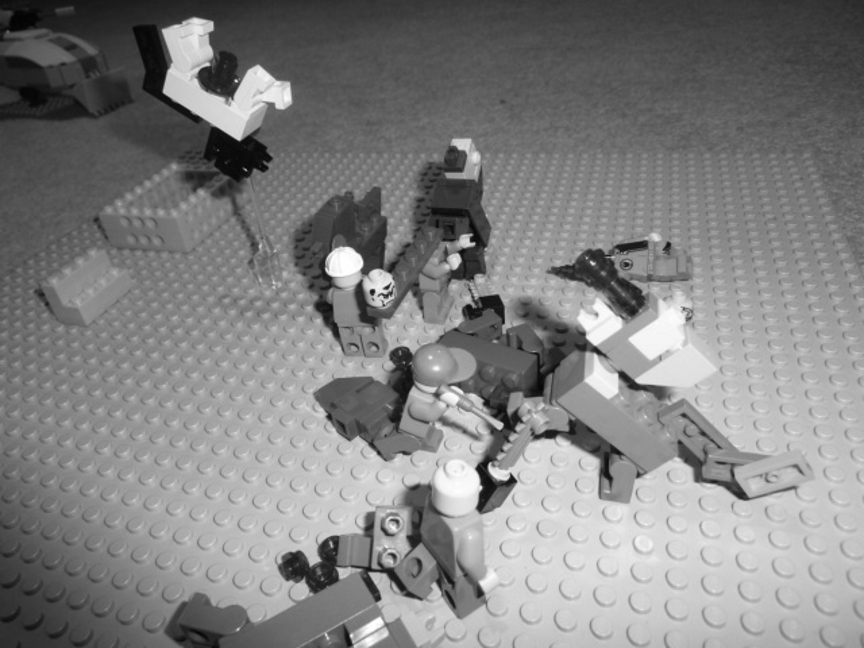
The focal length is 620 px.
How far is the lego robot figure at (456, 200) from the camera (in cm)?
25.5
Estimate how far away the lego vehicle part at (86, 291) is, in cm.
28.0
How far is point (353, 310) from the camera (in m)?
0.216
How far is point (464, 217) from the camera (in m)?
0.244
